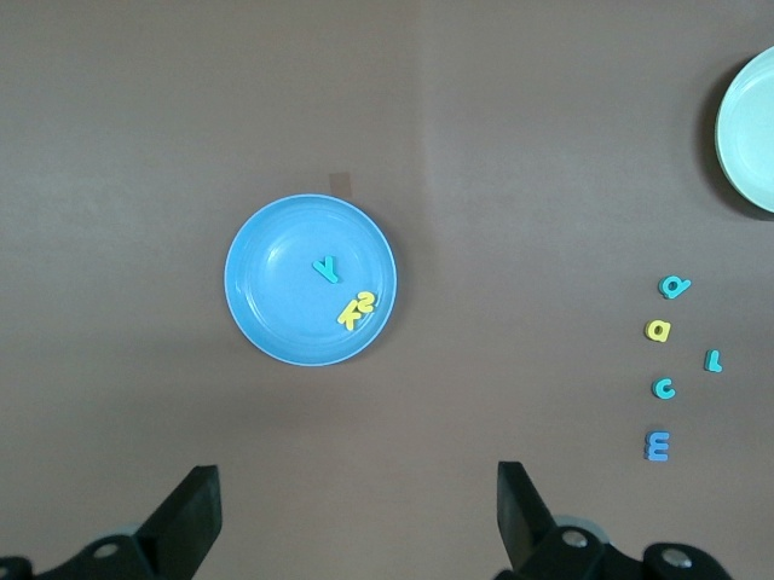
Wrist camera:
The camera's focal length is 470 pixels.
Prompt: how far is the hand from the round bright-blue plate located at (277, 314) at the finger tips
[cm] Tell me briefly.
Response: Measured from the fingertips, the round bright-blue plate located at (277, 314) is 41.8 centimetres away.

